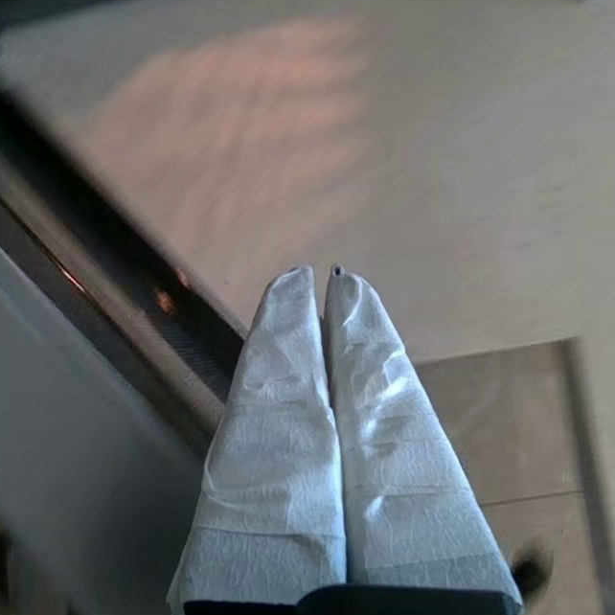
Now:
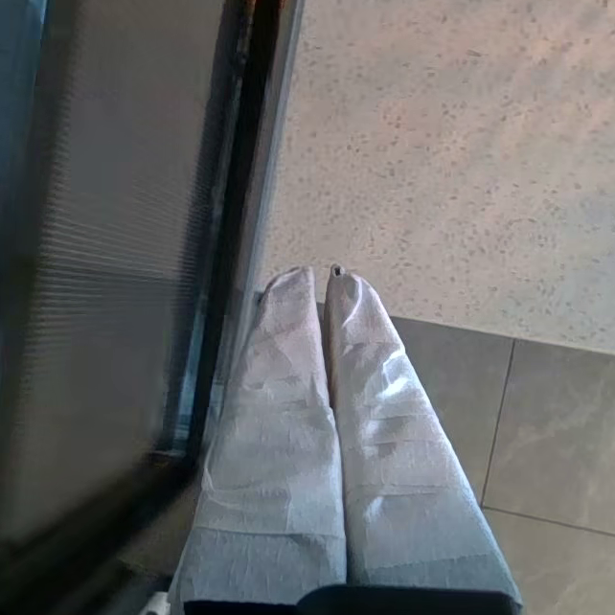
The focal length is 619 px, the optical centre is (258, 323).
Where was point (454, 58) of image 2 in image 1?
[156, 166]
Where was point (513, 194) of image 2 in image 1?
[245, 262]
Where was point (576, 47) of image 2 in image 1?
[250, 127]
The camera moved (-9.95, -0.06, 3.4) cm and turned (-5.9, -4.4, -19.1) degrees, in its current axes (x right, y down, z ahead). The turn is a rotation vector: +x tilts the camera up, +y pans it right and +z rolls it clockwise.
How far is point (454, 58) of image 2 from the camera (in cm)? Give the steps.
In image 1: (156, 166)
Lens distortion: small
With the camera's turn undone = (156, 166) rotated by (5.9, 4.4, 19.1) degrees = (270, 81)
Parallax in x = 270 - 454 = -184 px
Pixels from centre = 270 - 258 = 12 px
Depth = (focal length * move right - pixels from centre * move ahead) / parallax = (619 * (-9.95) - 12 * 3.4) / (-184) = (-6159.05 - 40.8) / (-184) = -6199.85 / (-184) = 33.7 cm
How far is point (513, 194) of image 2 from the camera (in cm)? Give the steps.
In image 1: (245, 262)
Lens distortion: small
With the camera's turn undone = (245, 262) rotated by (5.9, 4.4, 19.1) degrees = (324, 205)
Parallax in x = 324 - 513 = -189 px
Pixels from centre = 324 - 258 = 66 px
Depth = (focal length * move right - pixels from centre * move ahead) / parallax = (619 * (-9.95) - 66 * 3.4) / (-189) = (-6159.05 - 224.4) / (-189) = -6383.45 / (-189) = 33.8 cm
